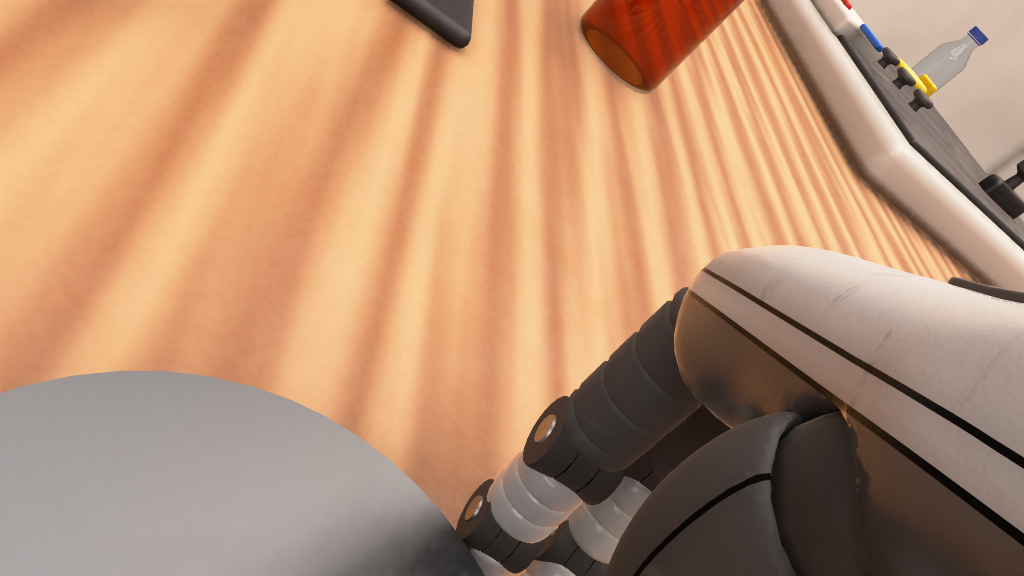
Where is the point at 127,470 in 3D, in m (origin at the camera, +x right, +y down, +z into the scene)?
(-0.060, 0.028, 0.127)

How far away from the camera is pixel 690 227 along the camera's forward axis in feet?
1.411

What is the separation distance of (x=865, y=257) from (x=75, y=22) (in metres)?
0.580

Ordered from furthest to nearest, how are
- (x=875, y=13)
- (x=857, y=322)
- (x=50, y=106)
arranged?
(x=875, y=13) → (x=50, y=106) → (x=857, y=322)

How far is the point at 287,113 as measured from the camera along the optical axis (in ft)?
0.847

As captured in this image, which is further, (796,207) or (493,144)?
(796,207)

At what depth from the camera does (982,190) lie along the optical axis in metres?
0.973

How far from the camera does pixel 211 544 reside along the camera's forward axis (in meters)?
0.129

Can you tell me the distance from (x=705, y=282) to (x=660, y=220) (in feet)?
0.935

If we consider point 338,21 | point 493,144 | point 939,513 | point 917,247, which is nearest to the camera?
point 939,513

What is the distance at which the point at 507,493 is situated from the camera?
0.533 ft

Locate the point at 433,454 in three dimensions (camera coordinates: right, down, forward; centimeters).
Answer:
(-2.0, 4.3, 21.0)

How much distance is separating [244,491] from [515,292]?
0.154 meters

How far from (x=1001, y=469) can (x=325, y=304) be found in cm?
17.8

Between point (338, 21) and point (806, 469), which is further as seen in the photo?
point (338, 21)

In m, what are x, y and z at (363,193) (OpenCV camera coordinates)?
(-0.047, -0.030, 0.259)

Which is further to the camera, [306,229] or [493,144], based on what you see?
[493,144]

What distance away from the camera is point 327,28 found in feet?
1.009

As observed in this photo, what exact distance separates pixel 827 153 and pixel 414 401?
692 millimetres

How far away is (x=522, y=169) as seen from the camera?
1.123 feet

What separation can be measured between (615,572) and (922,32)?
2.847 metres

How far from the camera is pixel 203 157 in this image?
0.221 metres

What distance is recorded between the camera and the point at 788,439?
0.286 ft
